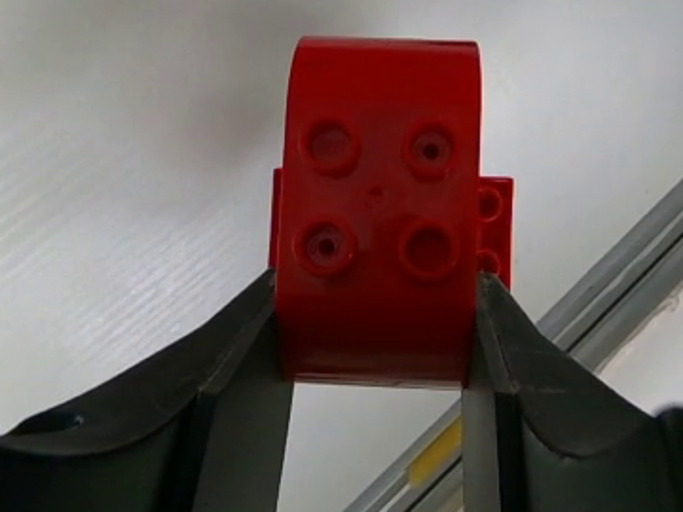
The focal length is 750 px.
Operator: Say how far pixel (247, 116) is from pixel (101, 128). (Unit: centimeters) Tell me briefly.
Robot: Approximately 4.6 cm.
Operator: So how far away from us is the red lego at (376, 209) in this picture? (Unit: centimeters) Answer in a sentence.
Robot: It's 12.0 cm away.
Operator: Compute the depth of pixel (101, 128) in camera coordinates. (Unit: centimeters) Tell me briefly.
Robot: Roughly 22.9 cm.
